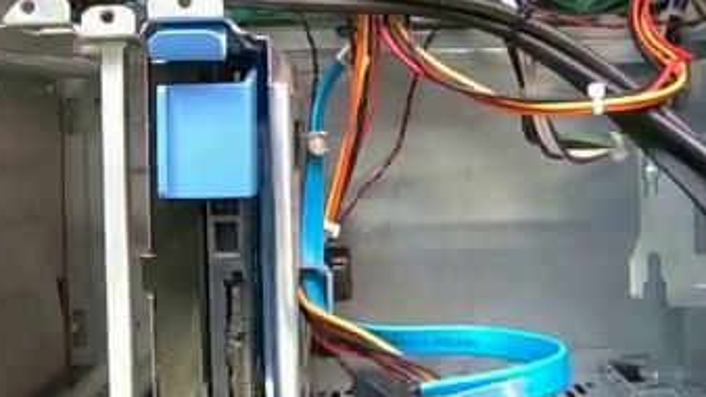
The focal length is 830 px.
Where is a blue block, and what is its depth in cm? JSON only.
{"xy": [205, 120], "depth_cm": 19.0}
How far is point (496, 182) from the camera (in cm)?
34.8
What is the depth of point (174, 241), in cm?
19.3
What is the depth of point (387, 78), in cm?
35.0
